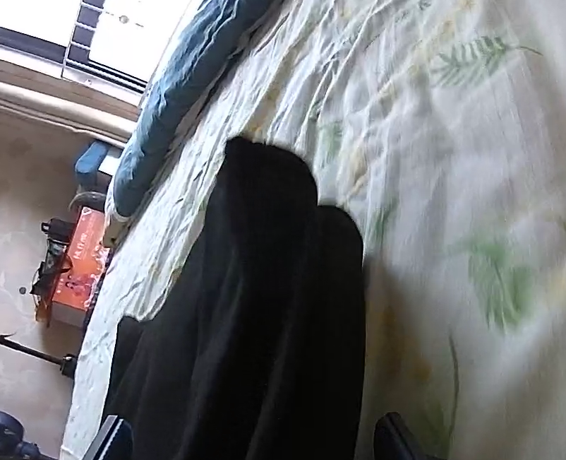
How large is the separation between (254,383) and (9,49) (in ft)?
8.132

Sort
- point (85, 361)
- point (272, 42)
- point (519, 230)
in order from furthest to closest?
1. point (85, 361)
2. point (272, 42)
3. point (519, 230)

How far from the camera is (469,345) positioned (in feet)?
0.357

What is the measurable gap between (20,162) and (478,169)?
2.753 meters

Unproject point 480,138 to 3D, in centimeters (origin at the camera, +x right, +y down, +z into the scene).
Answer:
(6.9, -3.4, 14.0)

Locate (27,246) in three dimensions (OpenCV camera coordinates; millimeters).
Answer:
(-1432, 41, 2145)

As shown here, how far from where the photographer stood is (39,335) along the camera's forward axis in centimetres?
200.2

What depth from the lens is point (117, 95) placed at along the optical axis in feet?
6.780

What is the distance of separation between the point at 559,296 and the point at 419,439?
5.5 centimetres

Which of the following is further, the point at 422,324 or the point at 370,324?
the point at 370,324

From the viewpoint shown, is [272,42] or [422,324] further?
[272,42]

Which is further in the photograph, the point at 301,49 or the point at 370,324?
the point at 301,49

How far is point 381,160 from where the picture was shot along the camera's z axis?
192mm

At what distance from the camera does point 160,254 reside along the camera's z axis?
0.578 metres

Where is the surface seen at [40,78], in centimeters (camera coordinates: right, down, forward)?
(-121.9, -84.8, 191.0)

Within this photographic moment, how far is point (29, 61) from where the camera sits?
1881 millimetres

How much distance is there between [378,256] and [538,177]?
7.1 centimetres

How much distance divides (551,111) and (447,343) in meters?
0.081

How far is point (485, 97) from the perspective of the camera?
146 mm

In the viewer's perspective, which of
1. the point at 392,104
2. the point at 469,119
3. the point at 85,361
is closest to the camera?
the point at 469,119

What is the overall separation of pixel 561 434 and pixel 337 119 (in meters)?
0.217

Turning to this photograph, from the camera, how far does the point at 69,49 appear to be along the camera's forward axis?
1.825 meters

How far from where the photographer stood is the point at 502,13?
0.154m
